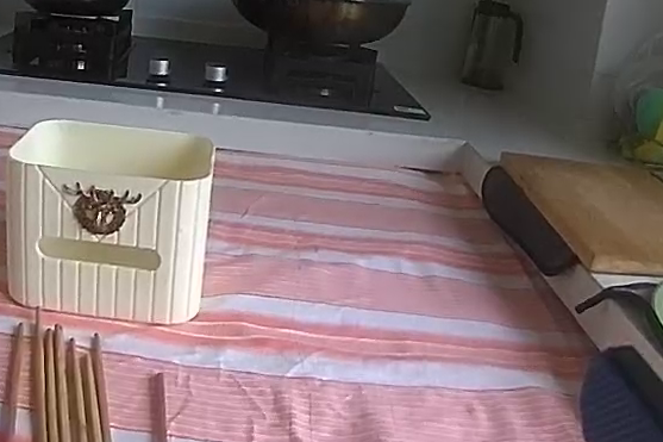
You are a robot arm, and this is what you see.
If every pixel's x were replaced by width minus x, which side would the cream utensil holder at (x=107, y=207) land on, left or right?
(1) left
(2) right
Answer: (2) right
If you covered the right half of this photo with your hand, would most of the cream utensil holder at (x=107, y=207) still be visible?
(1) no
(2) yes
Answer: (2) yes
